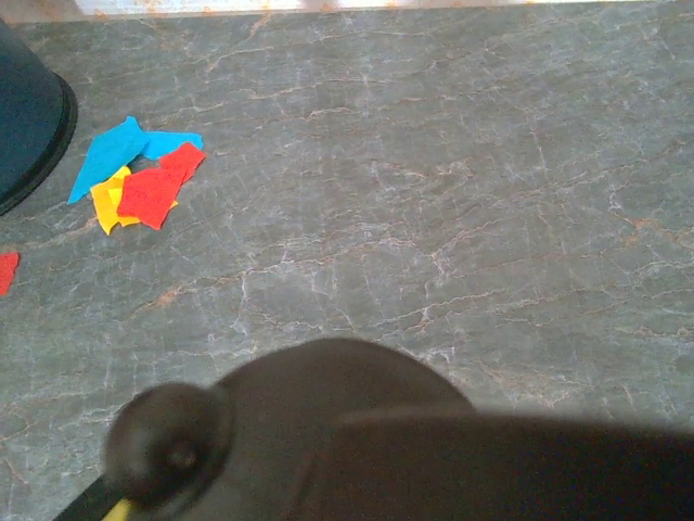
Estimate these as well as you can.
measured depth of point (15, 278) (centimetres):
34.9
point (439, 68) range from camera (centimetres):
40.4
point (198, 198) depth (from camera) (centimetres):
36.6
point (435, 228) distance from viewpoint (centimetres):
32.7
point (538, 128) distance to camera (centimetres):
35.9
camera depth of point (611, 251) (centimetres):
30.3
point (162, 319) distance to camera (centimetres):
31.8
